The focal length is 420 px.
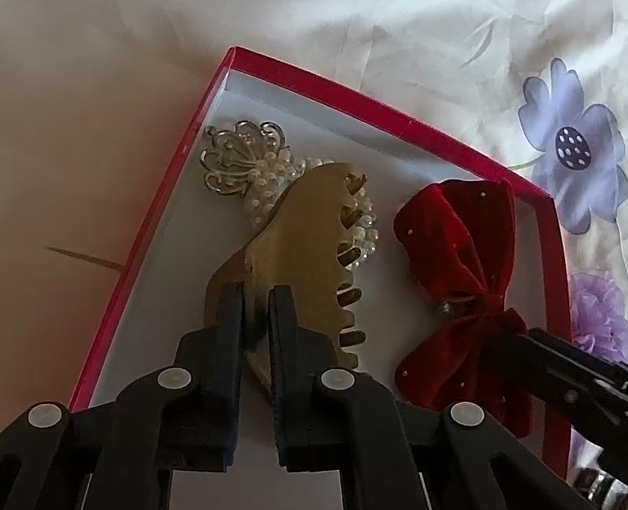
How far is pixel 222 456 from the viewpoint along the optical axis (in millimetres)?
72

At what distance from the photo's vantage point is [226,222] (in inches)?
6.60

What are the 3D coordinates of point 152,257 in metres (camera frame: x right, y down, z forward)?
(-0.059, 0.002, 0.149)

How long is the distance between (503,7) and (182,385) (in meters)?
0.362

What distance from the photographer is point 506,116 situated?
272 mm

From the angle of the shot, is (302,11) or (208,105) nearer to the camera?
(208,105)

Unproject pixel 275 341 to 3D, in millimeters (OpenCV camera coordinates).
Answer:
(-9, 21, 98)

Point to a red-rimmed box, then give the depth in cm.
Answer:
(342,94), 19.7 cm

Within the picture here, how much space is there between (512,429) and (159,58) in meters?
0.248

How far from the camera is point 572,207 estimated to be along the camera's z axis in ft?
0.967

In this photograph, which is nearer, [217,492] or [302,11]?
[217,492]

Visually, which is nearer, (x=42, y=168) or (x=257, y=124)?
(x=42, y=168)

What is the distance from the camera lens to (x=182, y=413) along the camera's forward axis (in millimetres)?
77

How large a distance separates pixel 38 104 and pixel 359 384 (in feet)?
0.566

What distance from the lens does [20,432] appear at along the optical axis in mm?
60

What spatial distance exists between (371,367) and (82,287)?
0.118m

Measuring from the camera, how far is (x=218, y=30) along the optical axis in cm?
19.8

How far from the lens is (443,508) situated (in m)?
0.064
